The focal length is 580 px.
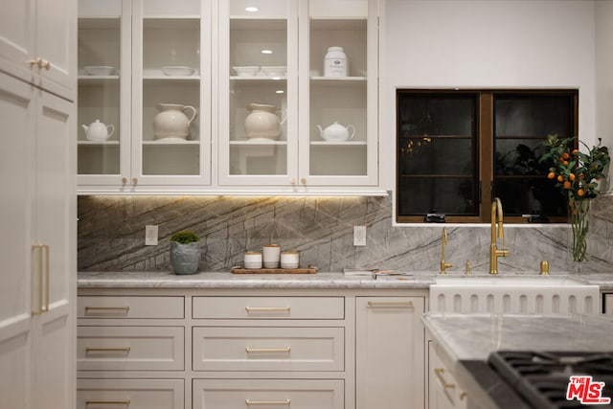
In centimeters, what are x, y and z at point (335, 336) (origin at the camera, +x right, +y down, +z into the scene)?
(15, 67, 291)

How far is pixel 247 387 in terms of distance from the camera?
2898 mm

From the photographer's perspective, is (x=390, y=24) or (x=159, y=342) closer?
(x=159, y=342)

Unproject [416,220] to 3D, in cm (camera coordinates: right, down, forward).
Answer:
(67, 10, 353)

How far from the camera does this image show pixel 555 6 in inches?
137

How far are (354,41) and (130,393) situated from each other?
7.27 ft

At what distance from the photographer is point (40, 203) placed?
83.4 inches

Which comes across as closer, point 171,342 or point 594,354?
point 594,354

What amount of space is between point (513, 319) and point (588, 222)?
197cm

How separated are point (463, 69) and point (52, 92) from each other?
234 cm

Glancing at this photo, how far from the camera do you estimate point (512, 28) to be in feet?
11.4

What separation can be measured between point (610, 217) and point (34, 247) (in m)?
2.98

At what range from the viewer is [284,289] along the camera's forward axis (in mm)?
2918

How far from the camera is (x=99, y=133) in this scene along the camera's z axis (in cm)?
316

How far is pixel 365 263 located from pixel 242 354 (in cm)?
96

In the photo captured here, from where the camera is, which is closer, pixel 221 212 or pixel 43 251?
pixel 43 251

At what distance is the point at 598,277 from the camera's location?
315 cm

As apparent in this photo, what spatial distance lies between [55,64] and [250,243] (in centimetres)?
160

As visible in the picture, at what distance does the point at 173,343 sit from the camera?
2.91m

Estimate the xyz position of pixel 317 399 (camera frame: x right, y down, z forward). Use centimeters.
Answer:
(6, 98, 289)

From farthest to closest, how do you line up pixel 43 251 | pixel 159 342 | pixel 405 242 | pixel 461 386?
pixel 405 242
pixel 159 342
pixel 43 251
pixel 461 386

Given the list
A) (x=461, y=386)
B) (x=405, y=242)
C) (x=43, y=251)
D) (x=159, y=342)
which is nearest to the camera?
(x=461, y=386)

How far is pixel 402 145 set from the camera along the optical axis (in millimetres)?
3549
